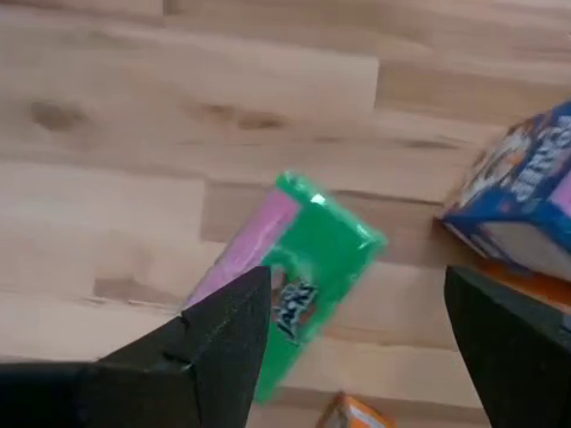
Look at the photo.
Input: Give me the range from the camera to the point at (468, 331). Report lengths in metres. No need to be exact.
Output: 0.09
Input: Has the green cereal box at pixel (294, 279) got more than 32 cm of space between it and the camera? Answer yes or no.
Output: No
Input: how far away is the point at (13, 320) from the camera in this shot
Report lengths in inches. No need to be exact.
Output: 11
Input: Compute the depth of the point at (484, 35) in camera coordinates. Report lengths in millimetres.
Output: 244
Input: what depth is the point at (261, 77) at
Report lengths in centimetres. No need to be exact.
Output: 25
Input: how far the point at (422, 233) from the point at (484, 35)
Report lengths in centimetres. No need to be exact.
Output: 14
